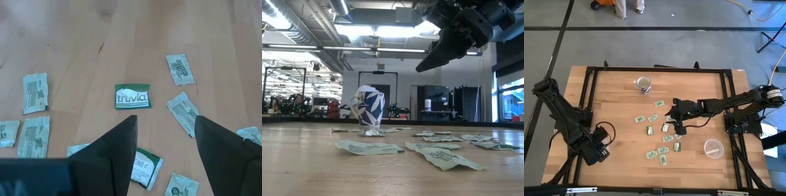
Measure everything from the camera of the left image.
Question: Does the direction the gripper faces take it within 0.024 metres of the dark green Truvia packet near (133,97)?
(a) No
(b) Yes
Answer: a

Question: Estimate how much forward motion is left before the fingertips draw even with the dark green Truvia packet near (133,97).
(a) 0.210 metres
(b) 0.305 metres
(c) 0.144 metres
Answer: c

